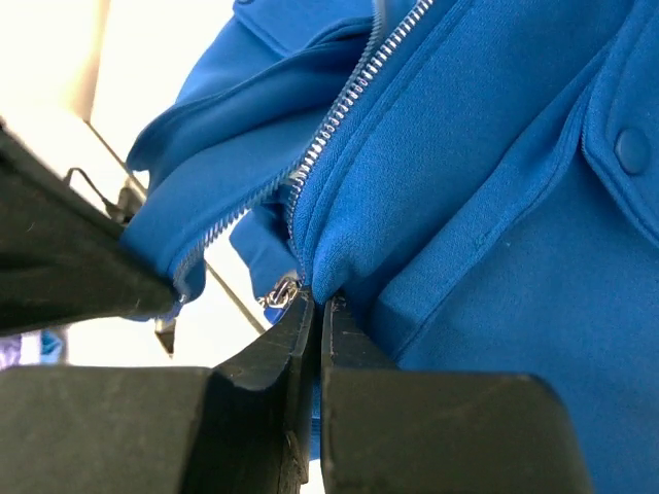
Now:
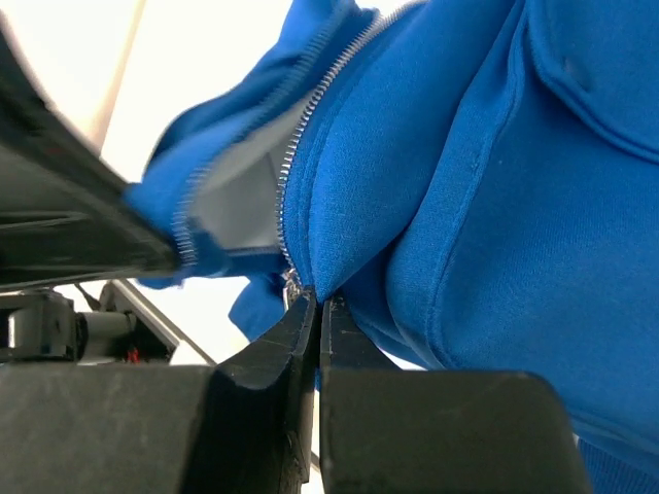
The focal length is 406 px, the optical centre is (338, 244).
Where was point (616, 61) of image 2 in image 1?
out of view
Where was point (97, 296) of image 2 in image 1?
[119, 201]
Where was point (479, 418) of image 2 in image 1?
on the gripper
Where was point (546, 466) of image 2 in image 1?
on the gripper
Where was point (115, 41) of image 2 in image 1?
out of view
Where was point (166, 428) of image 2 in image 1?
on the gripper
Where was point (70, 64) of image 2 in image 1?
out of view
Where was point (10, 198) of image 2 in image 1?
out of view
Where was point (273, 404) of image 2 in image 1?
on the gripper
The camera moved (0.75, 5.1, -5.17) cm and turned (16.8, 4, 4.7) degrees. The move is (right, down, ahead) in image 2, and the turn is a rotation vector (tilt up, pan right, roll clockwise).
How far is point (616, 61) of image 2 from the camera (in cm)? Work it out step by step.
Same point in image 1: out of view, so can't triangulate
Estimated depth ~ 17.9 cm
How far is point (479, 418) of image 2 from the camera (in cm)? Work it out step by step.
Same point in image 1: it moves with the camera, so can't triangulate
Estimated depth ~ 3.1 cm
